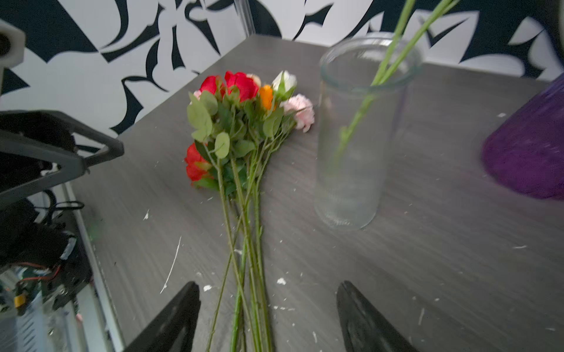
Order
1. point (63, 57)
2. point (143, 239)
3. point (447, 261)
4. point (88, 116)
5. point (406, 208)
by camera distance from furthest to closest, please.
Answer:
point (88, 116) > point (63, 57) > point (143, 239) > point (406, 208) > point (447, 261)

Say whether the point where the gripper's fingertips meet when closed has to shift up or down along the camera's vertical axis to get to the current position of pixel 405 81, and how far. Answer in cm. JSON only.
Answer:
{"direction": "up", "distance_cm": 11.0}

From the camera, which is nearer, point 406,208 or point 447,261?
point 447,261

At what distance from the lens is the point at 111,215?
0.400m

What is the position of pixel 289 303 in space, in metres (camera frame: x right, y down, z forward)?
(0.025, 0.146, 0.245)

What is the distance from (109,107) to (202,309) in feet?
2.310

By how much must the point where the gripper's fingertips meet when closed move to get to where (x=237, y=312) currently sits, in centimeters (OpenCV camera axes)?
(-3.9, 10.5, 14.9)

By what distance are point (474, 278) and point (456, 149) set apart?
17.9 cm

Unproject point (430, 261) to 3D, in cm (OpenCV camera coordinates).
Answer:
(19.1, 9.3, 23.4)

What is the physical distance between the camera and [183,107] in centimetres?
56.3

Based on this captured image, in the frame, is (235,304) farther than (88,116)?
No

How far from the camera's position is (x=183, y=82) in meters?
0.688

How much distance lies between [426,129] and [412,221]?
0.552 feet

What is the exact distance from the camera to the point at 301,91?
475 mm

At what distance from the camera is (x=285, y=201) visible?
1.062ft

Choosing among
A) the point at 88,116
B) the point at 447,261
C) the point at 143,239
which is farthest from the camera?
the point at 88,116

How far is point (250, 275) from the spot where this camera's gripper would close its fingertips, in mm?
183

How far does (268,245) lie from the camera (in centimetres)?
29.0

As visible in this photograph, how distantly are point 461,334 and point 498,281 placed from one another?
0.070 meters

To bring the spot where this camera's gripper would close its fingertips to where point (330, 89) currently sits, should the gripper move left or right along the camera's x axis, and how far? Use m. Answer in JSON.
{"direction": "right", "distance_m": 0.046}

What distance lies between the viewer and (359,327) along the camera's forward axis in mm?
75

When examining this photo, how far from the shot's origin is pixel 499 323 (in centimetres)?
19.5

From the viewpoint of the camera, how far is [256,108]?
1.253 ft

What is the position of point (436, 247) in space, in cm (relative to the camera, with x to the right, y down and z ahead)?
(20.3, 8.0, 24.1)

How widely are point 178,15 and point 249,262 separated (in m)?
0.703

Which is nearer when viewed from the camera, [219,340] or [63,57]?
[219,340]

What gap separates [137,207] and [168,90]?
1.432ft
